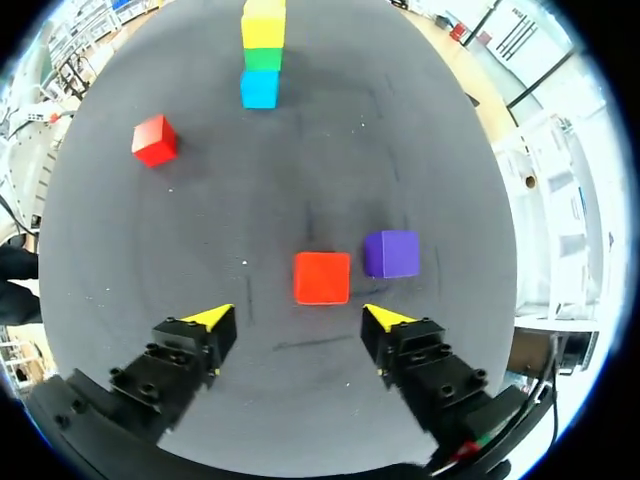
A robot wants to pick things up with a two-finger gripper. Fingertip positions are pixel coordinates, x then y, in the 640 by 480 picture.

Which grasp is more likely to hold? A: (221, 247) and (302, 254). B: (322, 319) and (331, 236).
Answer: B

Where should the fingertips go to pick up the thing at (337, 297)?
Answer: [[278, 277], [354, 277]]

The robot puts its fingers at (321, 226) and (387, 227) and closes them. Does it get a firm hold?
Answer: No

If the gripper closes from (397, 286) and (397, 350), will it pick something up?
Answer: No

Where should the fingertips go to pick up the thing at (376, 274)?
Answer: [[372, 300], [399, 216]]

